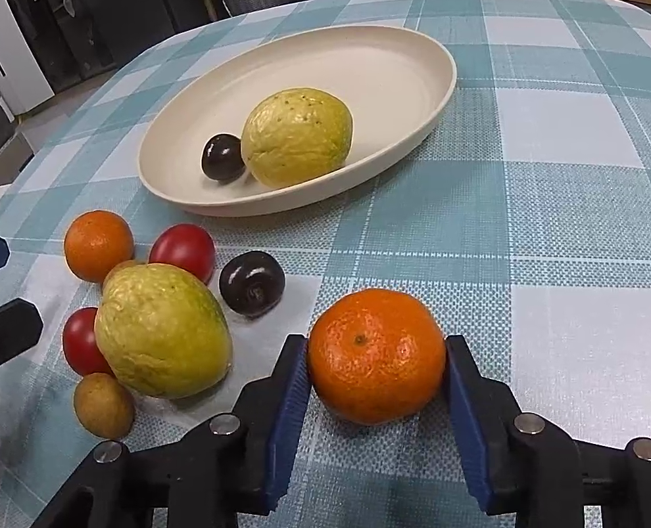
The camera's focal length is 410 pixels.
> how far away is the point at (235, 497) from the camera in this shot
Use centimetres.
Depth: 6.6 centimetres.
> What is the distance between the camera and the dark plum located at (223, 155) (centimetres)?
I'd estimate 20.4 centimetres.
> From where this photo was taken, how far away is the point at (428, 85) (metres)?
Its depth is about 0.217 metres.
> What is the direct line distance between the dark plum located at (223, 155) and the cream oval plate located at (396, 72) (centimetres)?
approx 12.7 centimetres
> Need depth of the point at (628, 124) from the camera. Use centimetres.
Depth: 17.3 centimetres.
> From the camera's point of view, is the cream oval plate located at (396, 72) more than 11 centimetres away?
yes
